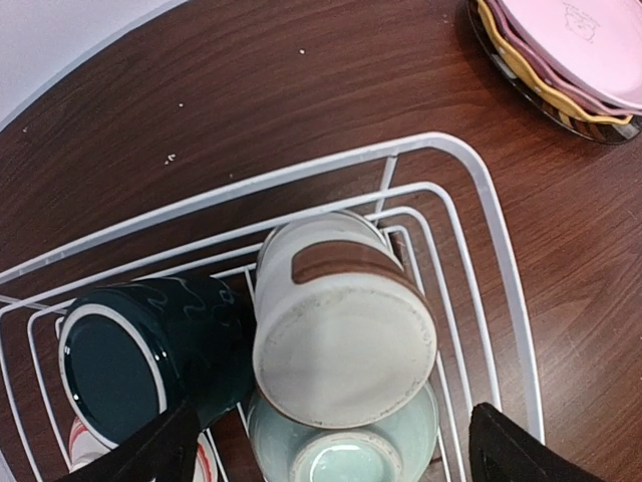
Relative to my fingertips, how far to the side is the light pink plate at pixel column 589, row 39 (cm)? Right by 22.8 cm
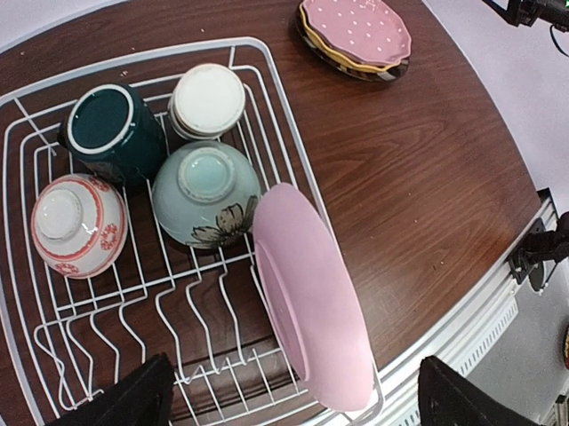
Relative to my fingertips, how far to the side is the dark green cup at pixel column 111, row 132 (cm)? Left by 15.7 cm
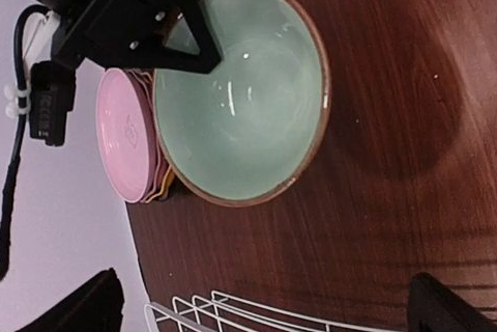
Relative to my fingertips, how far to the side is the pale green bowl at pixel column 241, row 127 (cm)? Left by 1.4 cm
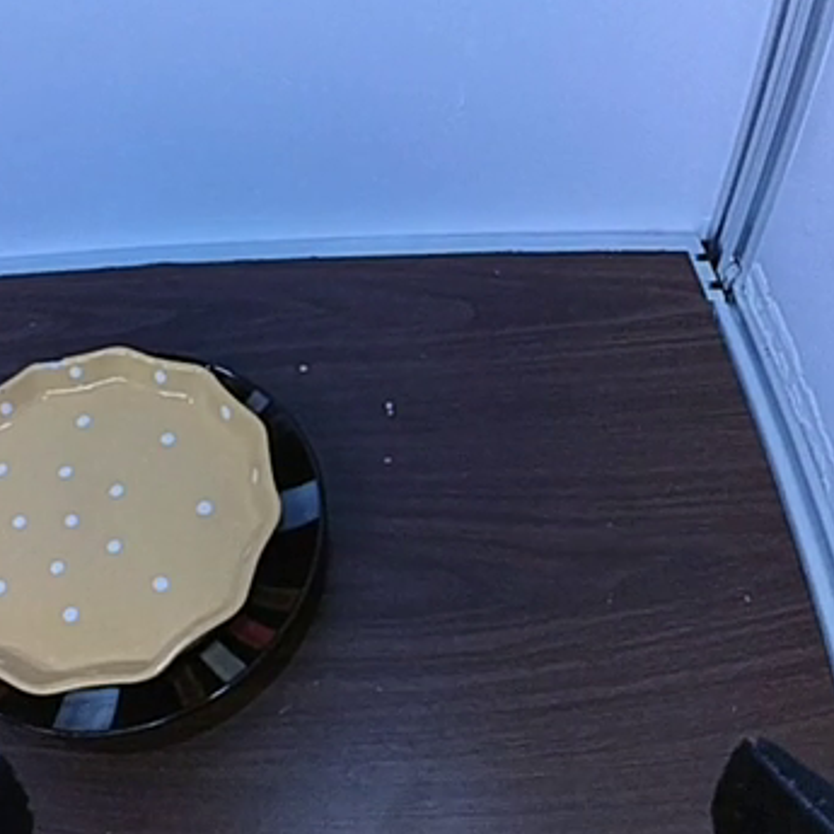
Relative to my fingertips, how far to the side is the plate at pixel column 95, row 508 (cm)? Left by 13.6 cm
